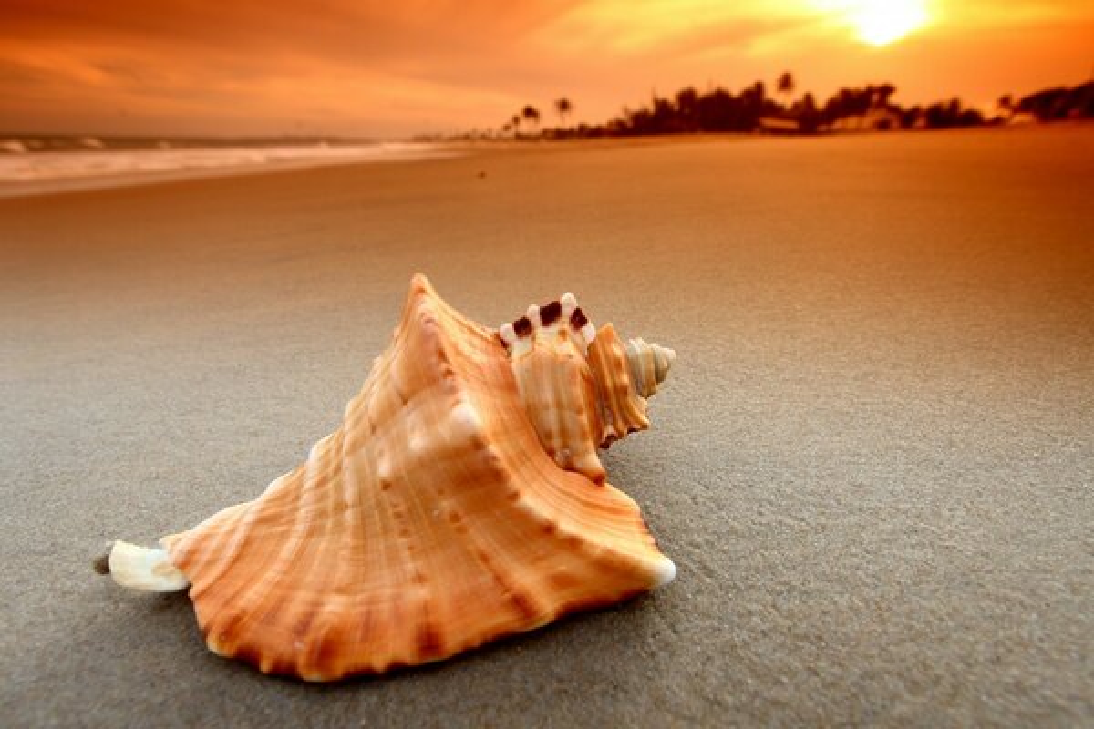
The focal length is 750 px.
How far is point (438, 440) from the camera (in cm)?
15.1
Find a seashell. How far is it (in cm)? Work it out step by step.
Pixel: (431, 505)
Endpoints: (201, 626), (671, 358)
Apparent size = sqrt((671 - 201)^2 + (626 - 358)^2) = 541 px
Real size ≈ 11.0 cm
Depth = focal length * real size / apparent size = 750 * 11.0 / 541 = 15.2 cm
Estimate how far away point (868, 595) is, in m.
0.16
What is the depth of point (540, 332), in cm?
17.8
